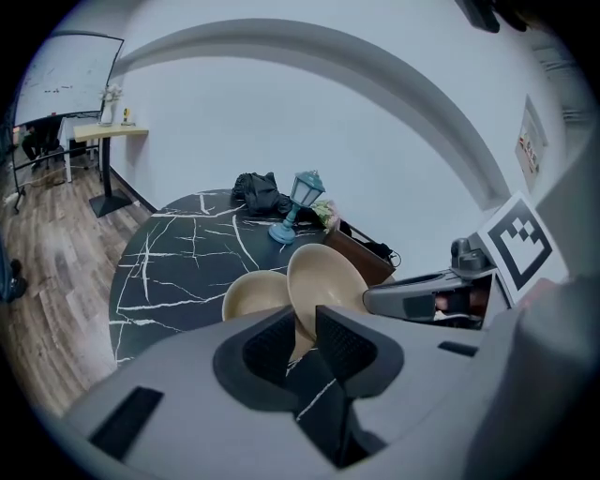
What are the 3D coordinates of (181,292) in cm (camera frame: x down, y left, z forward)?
(7.4, 16.4, 15.0)

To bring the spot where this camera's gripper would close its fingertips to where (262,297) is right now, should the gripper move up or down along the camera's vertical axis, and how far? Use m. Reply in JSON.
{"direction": "down", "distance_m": 0.033}

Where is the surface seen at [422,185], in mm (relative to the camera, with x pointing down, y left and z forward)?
(-261, -588, 543)

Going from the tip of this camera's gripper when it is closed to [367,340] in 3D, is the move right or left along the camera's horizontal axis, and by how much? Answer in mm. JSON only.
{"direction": "right", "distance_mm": 26}

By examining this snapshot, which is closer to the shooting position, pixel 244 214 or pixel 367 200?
pixel 244 214

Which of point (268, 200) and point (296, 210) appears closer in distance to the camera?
point (296, 210)

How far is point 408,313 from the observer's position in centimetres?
10.6

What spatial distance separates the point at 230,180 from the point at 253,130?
0.944 ft

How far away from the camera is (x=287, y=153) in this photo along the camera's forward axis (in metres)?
0.595

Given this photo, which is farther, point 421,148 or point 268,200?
point 421,148

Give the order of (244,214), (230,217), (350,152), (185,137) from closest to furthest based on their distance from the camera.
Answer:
(230,217) < (244,214) < (350,152) < (185,137)

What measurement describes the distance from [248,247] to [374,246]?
34.2 cm

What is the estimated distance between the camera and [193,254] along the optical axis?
205mm

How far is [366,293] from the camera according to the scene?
5.72 inches

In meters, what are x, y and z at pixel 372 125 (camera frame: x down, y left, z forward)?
(-0.496, -0.308, 0.481)

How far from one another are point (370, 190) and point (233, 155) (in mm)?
709

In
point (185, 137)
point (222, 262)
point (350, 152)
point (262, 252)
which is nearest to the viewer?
point (222, 262)

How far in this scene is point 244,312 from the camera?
165 mm

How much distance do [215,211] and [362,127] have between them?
65.9 cm

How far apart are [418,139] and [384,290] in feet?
2.492

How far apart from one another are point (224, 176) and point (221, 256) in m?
0.651

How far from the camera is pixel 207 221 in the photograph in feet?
0.922

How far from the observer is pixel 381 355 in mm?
46

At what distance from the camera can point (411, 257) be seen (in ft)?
2.340

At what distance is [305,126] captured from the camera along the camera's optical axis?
0.531 m

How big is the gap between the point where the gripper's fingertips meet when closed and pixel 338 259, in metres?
0.079

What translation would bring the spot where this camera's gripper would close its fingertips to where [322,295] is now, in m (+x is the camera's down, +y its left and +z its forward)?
(0.016, -0.016, 0.052)
